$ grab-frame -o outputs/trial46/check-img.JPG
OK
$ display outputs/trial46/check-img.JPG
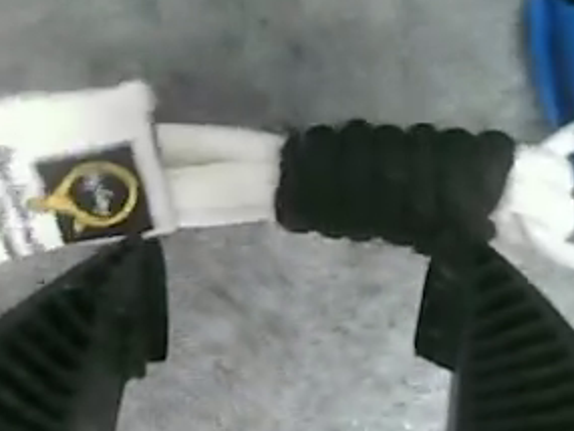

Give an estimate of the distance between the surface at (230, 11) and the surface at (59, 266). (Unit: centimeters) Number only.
6.3
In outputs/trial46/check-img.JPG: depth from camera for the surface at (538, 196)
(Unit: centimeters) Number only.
13.6
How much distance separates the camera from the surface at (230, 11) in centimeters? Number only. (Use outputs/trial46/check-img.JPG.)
12.6
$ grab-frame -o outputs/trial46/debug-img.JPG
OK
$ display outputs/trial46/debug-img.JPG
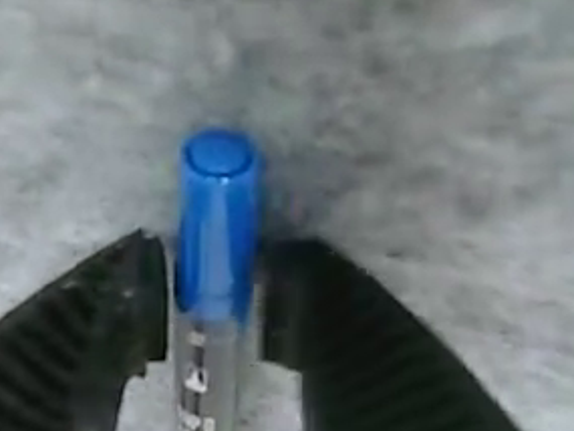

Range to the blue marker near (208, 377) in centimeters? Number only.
12.9
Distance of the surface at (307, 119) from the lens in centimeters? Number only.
10.1
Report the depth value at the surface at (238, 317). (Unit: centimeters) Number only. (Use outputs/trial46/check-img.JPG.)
17.3
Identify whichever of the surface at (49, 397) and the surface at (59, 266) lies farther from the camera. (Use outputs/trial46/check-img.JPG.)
surface at (59, 266)
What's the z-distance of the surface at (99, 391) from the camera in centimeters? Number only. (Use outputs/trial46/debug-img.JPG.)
10.6
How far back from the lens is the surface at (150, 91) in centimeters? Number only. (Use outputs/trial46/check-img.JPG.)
13.6
